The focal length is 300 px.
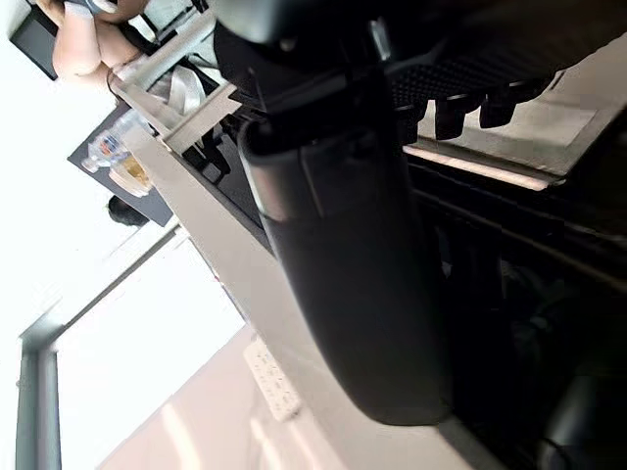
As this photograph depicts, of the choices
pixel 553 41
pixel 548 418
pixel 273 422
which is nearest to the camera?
pixel 553 41

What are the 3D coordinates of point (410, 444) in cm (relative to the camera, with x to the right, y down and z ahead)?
(2.9, 6.5, 9.4)

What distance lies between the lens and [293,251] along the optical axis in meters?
0.060

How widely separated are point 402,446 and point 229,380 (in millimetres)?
740

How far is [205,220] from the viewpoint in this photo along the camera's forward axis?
0.624 ft

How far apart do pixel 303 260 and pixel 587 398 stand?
6.03 inches

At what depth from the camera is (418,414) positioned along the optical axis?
84mm

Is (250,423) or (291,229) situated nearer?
(291,229)

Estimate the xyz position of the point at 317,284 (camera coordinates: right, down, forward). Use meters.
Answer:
(0.000, 0.010, 0.062)

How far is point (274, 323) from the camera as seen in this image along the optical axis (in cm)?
12.5

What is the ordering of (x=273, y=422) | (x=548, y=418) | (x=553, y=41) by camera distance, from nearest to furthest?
1. (x=553, y=41)
2. (x=548, y=418)
3. (x=273, y=422)

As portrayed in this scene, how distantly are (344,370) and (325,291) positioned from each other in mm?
24

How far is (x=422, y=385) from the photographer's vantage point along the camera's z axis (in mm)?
79

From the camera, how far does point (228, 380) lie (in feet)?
2.401

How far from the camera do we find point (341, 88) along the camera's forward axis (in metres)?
0.050

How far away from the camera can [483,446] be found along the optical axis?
3.64 inches

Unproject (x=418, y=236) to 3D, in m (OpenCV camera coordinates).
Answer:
(0.018, 0.000, 0.054)

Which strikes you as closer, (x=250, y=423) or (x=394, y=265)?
(x=394, y=265)

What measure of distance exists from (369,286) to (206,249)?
5.31 inches

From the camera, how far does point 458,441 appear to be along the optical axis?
0.090 m

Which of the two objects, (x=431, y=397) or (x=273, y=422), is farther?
(x=273, y=422)

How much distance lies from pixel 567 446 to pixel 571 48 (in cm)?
14.9
